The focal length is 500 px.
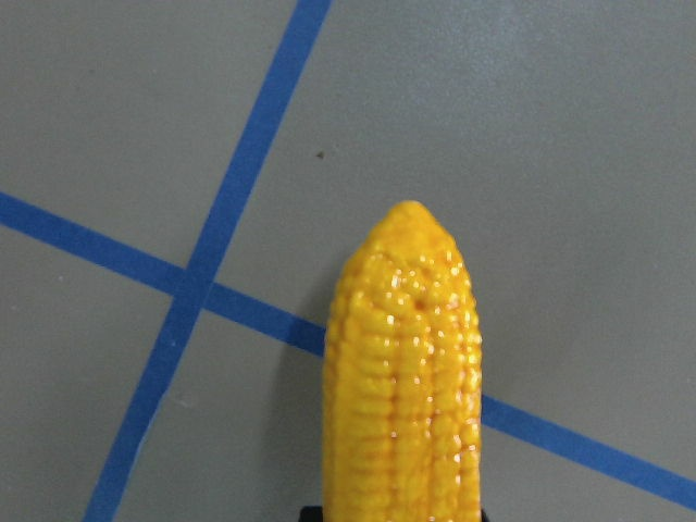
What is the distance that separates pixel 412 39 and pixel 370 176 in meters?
0.04

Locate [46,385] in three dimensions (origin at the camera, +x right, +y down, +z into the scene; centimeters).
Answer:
(-10.2, 4.3, 16.9)

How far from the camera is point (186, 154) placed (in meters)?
0.16

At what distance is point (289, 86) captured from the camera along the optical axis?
161mm

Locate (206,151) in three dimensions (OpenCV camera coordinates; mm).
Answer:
(-46, -35, 162)

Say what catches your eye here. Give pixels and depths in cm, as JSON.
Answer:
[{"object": "corn", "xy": [402, 382], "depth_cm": 12.1}]

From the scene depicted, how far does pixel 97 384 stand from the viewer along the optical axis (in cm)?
16.9

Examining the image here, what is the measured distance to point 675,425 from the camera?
175 millimetres

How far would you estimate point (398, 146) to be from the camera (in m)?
0.16

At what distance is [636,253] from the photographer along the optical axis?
0.17 meters

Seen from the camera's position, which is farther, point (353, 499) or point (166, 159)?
point (166, 159)

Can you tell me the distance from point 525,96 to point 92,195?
0.473 feet

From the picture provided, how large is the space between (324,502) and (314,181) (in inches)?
3.74

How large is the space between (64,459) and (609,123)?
0.706 ft

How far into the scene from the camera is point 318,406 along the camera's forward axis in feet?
0.56

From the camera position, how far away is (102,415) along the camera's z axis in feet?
0.56

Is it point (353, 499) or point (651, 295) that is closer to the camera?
point (353, 499)
